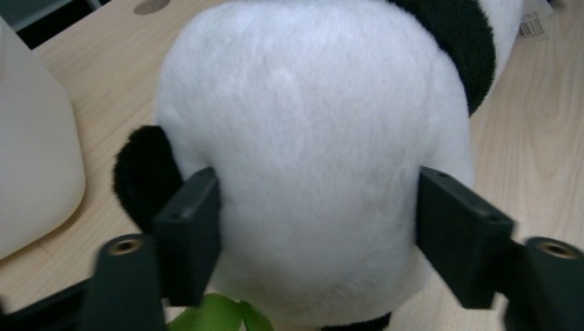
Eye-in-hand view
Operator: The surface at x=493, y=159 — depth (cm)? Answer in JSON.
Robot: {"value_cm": 18.4}
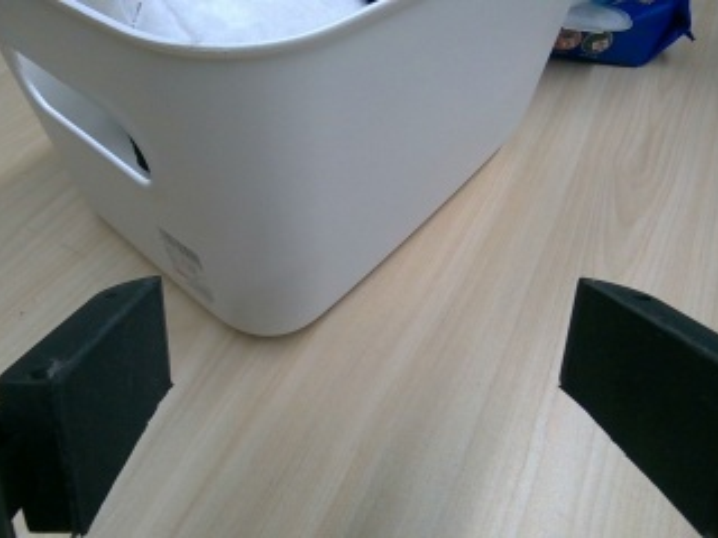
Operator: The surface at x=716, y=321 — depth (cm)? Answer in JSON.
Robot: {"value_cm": 25.4}
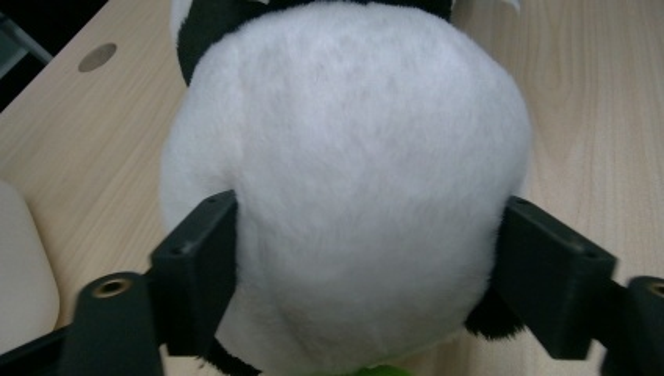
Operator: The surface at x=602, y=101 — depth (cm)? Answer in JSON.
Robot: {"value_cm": 18.4}
